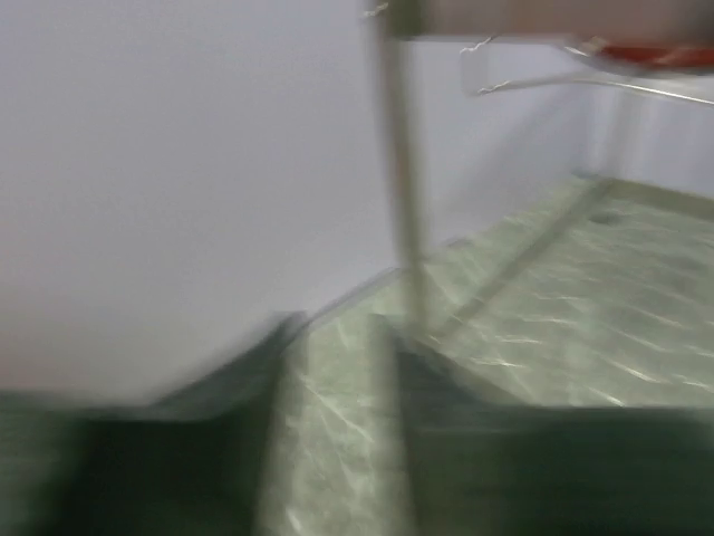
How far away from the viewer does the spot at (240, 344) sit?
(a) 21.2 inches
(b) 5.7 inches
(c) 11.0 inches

a

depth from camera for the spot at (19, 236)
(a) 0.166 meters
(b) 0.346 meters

b

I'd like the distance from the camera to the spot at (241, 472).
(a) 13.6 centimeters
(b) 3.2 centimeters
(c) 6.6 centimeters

c

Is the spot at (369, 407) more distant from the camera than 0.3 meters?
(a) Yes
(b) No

a

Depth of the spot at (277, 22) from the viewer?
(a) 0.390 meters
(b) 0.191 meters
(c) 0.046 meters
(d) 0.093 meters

a

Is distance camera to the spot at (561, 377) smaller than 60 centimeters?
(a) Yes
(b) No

a

